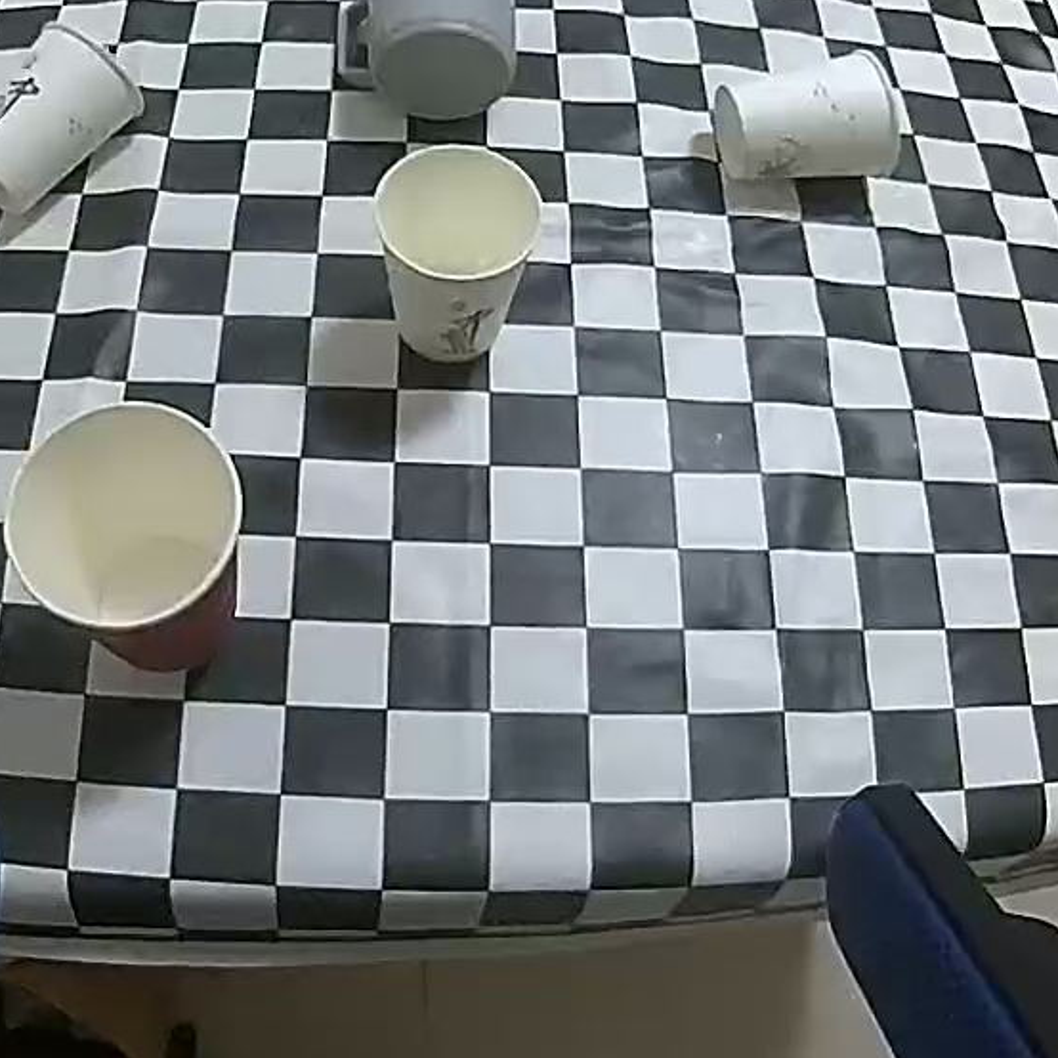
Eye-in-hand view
If a flashlight at the grey mug were aimed straight at the red paper cup at (125,533), which way across the photo would its beam point, right or left?
(a) right
(b) left
=> (b) left
To stop the grey mug from being pushed sideways into the red paper cup at (125,533), which side of the grey mug should a stopper go on, left or right, as the camera sees it?
(a) right
(b) left
=> (b) left
Calling sorted(objects, key=lambda o: o.y) on pixel coordinates with y pointing down, which is first, the red paper cup at (125,533) or the grey mug?
(a) the red paper cup
(b) the grey mug
=> (b) the grey mug
Reading the picture as a north-up map, is the grey mug further north than the red paper cup at (125,533)?
(a) no
(b) yes
=> (b) yes
